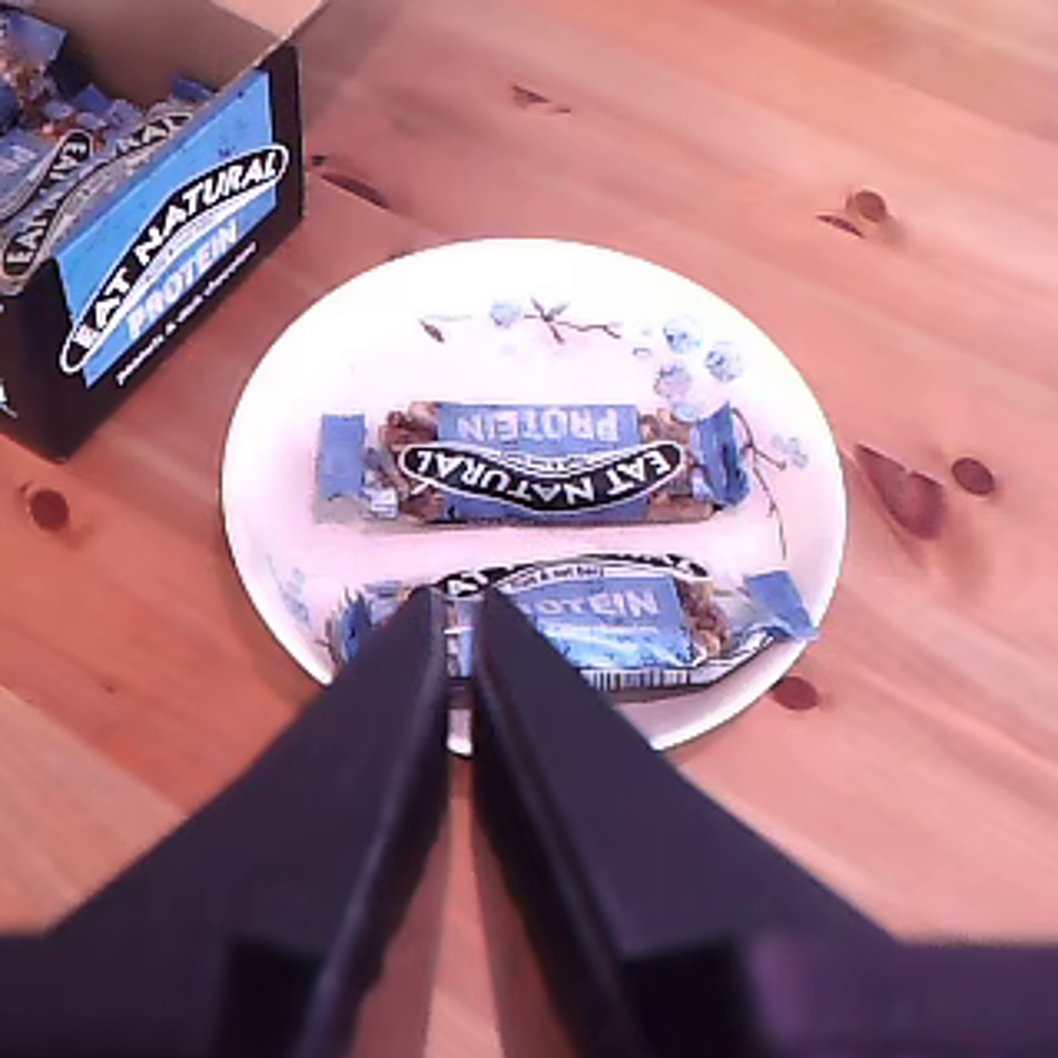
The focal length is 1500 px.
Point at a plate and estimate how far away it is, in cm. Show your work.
Location: (482, 320)
Edge pixels: (223, 483), (816, 411)
Span in pixels = √((816 - 223)² + (483 - 411)²) = 597 px
Real span ≈ 19.3 cm
Depth = focal length · real span / span in pixels = 1500 · 19.3 / 597 = 48.5 cm
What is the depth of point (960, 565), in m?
0.495
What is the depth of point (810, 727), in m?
0.456
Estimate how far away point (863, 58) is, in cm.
66.0
